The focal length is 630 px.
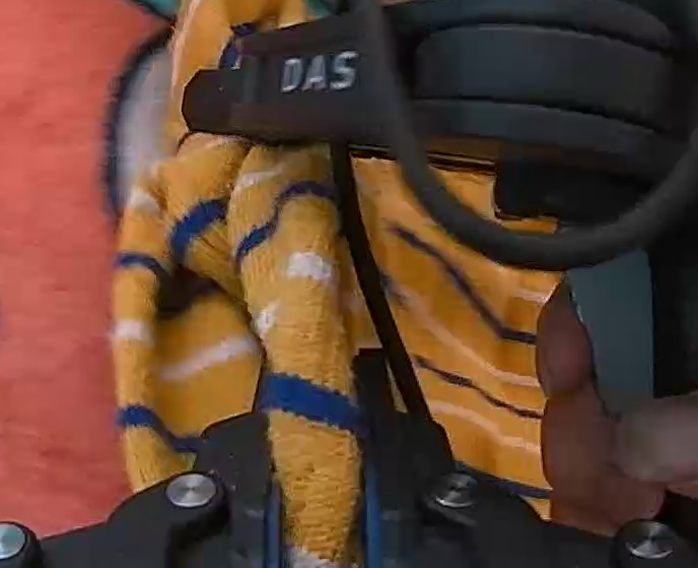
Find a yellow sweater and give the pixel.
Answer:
[232,292]

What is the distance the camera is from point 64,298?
0.490 ft

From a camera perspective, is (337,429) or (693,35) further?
(337,429)

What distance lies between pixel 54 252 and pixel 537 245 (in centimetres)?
12.8

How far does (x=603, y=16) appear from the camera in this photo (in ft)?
0.21

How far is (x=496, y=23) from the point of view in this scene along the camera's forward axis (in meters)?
0.07

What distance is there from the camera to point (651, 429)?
90 mm

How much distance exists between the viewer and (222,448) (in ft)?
0.30

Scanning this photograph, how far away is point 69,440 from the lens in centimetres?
13.4

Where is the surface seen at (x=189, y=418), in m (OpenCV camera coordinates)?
(-0.035, 0.031, 0.135)

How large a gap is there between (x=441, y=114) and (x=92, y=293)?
119 mm

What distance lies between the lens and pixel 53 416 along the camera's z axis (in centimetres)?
13.3

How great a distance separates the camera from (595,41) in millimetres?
62

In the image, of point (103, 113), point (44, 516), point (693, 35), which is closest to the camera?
point (693, 35)

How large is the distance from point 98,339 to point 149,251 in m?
0.03

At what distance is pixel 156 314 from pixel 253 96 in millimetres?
65

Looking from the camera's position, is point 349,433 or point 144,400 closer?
point 349,433

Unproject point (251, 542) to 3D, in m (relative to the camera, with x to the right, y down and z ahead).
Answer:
(-0.012, 0.034, 0.076)
